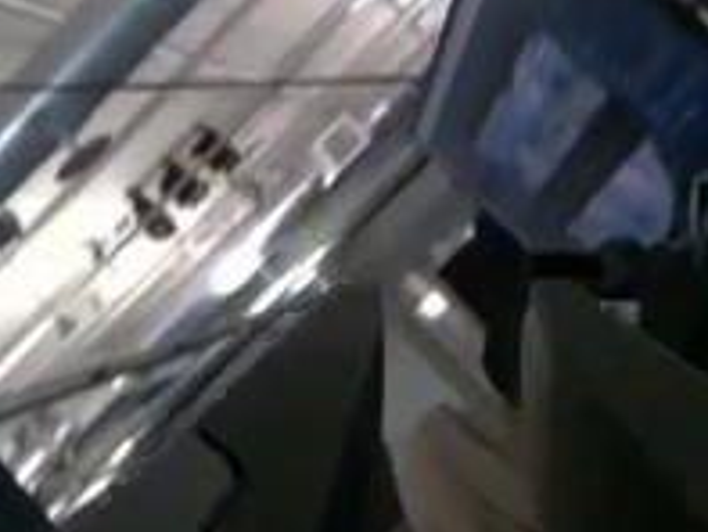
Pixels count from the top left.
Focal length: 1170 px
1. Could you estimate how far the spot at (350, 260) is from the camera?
Maybe 5.372 meters.
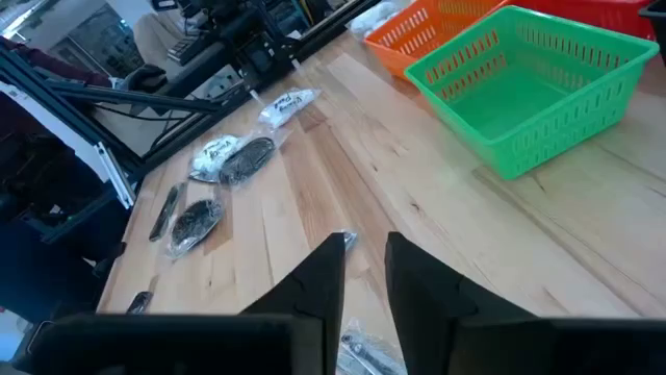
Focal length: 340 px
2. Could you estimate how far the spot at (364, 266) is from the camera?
Maybe 0.274 meters.
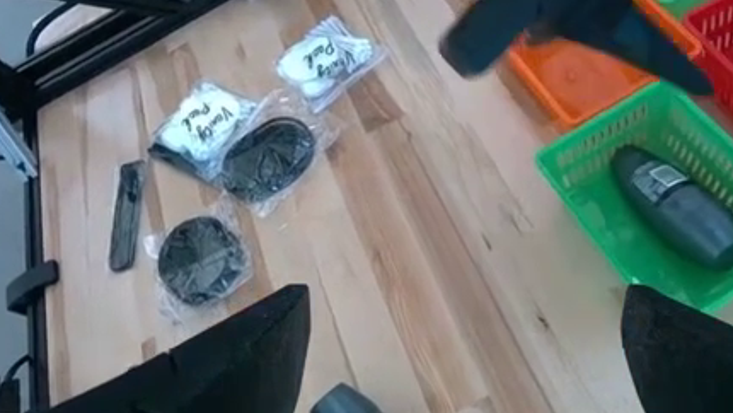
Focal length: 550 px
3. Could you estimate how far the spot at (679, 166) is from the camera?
Maybe 0.402 meters.
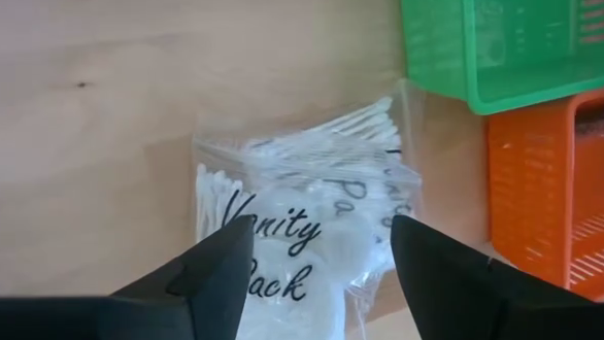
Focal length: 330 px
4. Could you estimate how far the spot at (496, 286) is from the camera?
Maybe 0.062 meters.
